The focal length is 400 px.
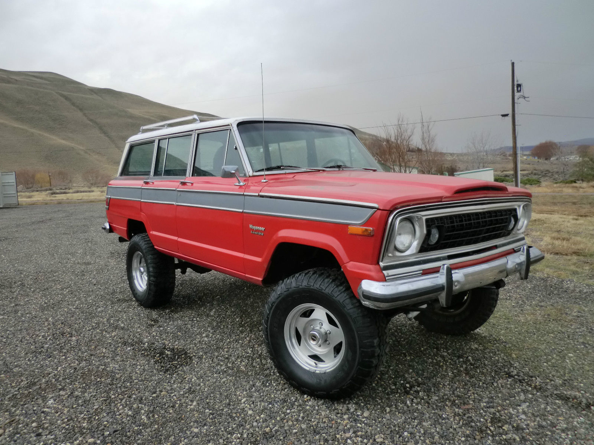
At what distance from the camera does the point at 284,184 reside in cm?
306

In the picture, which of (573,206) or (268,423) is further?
(573,206)

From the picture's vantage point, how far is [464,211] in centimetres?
261

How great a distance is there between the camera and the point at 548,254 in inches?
284

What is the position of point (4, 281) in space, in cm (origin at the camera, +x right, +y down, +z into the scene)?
(-453, 91, 623)

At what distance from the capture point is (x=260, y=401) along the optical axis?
9.21 ft

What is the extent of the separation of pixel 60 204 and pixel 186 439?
25014 millimetres

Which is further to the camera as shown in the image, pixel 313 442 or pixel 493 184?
pixel 493 184

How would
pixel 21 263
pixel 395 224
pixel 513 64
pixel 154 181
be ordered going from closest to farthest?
pixel 395 224 < pixel 154 181 < pixel 21 263 < pixel 513 64

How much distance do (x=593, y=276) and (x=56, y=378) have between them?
6.61 meters

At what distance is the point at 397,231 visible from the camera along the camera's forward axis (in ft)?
7.79

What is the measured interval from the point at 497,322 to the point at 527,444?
6.51 feet

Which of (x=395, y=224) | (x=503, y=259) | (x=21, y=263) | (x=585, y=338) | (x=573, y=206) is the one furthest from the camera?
(x=573, y=206)

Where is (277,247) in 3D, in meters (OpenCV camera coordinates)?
(-0.15, 0.19, 2.99)

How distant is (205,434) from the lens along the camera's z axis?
2.47 metres

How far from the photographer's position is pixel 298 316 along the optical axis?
113 inches

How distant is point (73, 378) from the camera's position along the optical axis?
3152 mm

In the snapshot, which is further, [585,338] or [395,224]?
[585,338]

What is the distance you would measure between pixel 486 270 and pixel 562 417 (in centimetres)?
103

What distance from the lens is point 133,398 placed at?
113 inches

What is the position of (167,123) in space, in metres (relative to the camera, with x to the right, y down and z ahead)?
(-1.54, -1.18, 4.78)

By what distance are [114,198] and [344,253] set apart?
12.9ft

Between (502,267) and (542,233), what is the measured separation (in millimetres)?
8034
